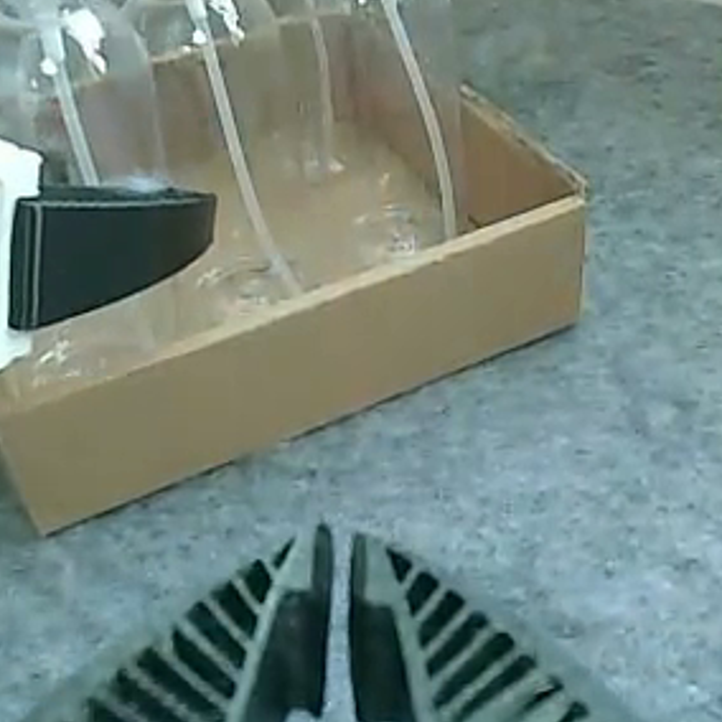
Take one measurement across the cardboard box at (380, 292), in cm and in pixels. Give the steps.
True size ~ 15.6 cm
Endpoints: (26, 505), (575, 175)
Size in pixels = sqrt((575 - 26)**2 + (505 - 175)**2) = 641 px
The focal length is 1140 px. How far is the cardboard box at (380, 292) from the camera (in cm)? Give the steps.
Distance from the camera = focal length * true size / size in pixels = 1140 * 15.6 / 641 = 27.7 cm
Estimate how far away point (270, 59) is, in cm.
28.1
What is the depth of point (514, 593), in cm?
24.7
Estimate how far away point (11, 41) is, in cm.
22.4
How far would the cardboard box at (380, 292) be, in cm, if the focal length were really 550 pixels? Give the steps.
Distance from the camera = focal length * true size / size in pixels = 550 * 15.6 / 641 = 13.4 cm
